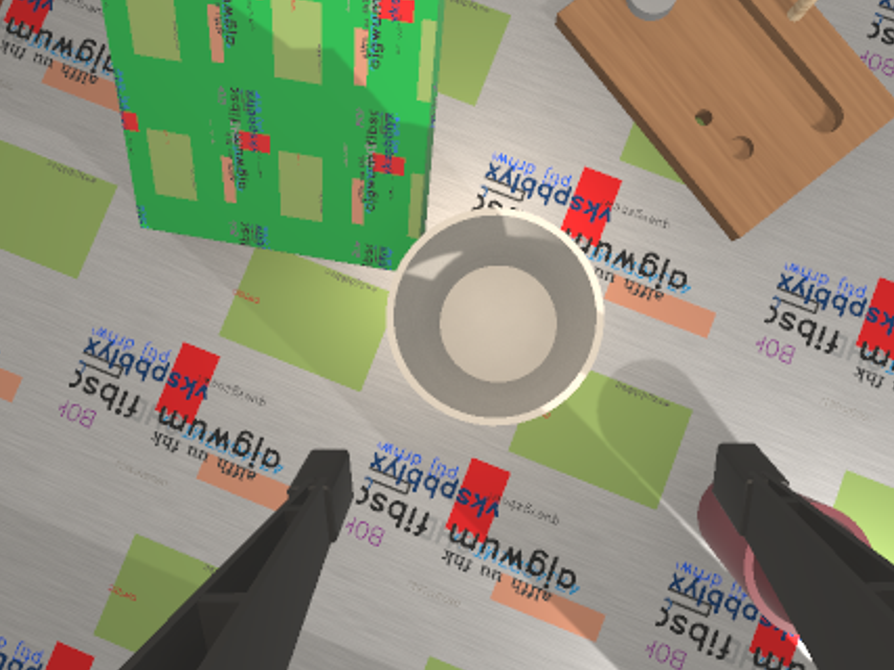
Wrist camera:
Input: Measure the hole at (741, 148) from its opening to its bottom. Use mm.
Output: 5
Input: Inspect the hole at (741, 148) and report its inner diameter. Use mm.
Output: 13
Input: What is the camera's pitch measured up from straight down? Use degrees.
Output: 6
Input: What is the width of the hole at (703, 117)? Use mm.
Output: 9
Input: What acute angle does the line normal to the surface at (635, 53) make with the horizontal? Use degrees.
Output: 90
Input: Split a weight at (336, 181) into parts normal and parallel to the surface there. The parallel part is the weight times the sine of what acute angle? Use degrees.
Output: 31
